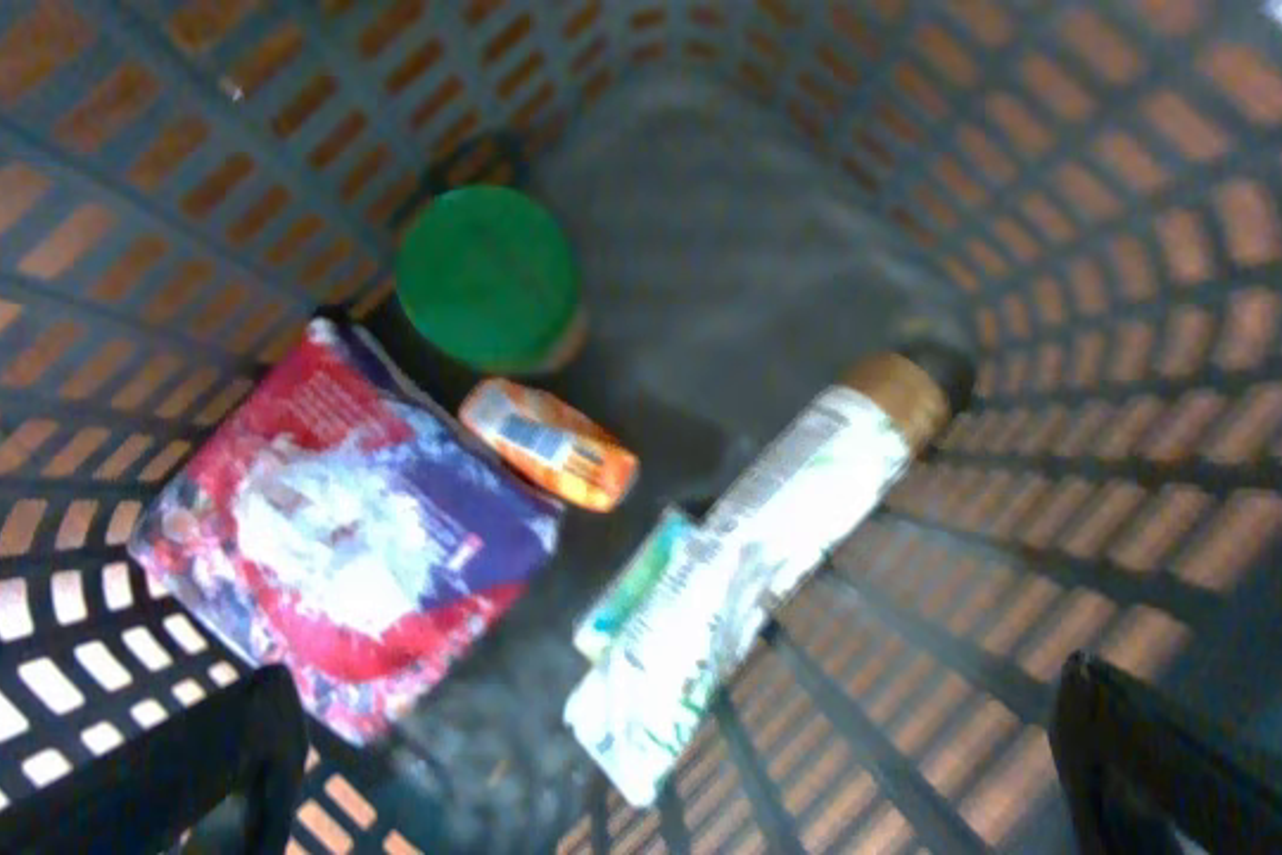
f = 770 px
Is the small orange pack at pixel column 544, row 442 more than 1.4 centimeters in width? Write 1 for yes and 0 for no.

1

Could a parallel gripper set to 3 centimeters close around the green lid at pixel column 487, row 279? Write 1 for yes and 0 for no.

0

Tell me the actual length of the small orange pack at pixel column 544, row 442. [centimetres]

7.6 centimeters.

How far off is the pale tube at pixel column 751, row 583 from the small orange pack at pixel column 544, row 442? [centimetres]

10.2 centimeters.

